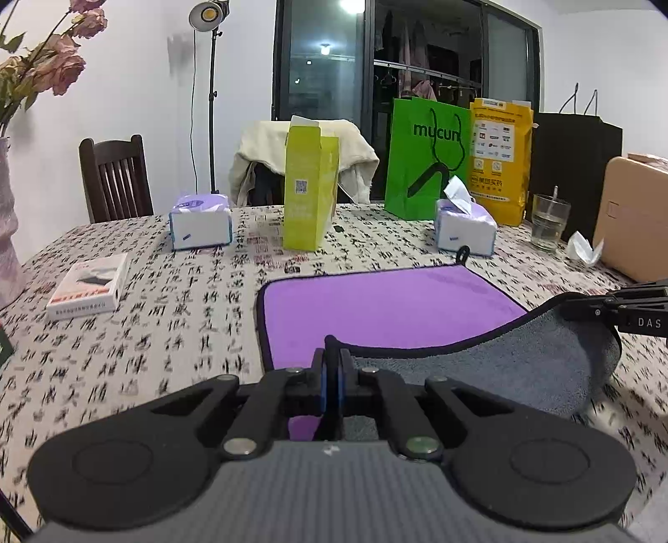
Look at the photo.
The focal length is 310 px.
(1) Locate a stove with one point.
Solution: This image doesn't seem to have a stove in it.
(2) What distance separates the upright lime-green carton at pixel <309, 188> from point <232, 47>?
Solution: About 1.78 m
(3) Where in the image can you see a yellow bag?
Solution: <501, 159>
